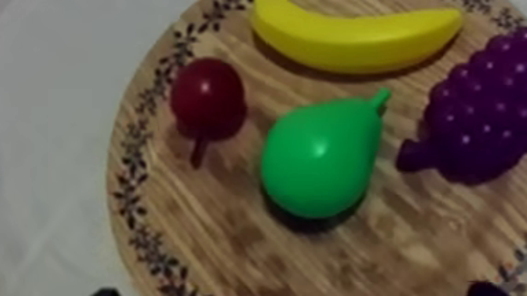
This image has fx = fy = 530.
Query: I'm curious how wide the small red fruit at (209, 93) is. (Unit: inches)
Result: Around 1.9 inches
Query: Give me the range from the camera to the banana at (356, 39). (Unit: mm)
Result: Around 333 millimetres
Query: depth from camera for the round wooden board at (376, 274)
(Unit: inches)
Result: Around 12.6 inches
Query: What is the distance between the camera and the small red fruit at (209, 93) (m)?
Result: Around 0.334 metres
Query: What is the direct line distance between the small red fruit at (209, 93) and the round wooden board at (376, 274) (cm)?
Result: Around 15.5 centimetres
